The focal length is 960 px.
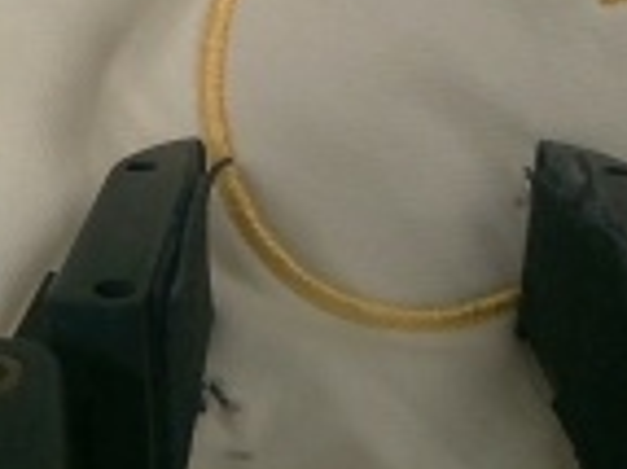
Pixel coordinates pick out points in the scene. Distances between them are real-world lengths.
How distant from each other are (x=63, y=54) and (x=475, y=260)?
59 mm

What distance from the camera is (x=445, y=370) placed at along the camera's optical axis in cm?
11.3

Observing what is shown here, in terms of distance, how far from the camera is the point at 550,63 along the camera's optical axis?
0.122 meters

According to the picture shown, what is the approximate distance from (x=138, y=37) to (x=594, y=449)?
7.9 cm

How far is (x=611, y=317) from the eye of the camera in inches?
3.28

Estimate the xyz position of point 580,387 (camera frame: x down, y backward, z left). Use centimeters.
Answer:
(1.4, -8.9, -2.5)

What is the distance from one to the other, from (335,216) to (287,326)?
0.049 ft

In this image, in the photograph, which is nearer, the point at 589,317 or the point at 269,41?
the point at 589,317

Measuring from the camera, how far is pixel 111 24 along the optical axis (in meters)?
0.126

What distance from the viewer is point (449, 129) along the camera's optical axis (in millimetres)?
120

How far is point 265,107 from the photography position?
0.121 metres

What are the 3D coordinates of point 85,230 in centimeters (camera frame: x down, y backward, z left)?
(0.0, -8.8, 2.1)

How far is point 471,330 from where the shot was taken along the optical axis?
11.4 cm

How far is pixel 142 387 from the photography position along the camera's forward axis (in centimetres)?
7.4

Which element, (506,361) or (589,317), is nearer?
(589,317)

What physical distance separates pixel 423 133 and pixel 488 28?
0.67 inches

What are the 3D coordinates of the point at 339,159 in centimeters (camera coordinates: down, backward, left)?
(-0.9, -11.9, -0.3)

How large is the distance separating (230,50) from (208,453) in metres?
0.051

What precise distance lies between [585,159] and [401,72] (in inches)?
1.20

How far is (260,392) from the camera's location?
11.1cm
